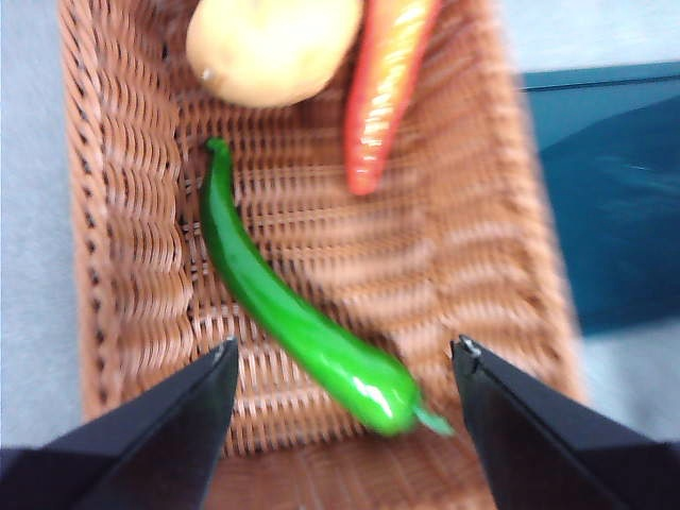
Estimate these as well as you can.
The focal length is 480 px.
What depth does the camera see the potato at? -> Around 226 mm.
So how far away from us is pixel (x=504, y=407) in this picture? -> It's 99 mm away.
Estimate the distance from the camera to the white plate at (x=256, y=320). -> No white plate in view, so I can't say.
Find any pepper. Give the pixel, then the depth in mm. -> (x=291, y=313), 221 mm
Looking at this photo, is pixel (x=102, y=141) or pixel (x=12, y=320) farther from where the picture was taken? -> Pixel (x=12, y=320), I'd say.
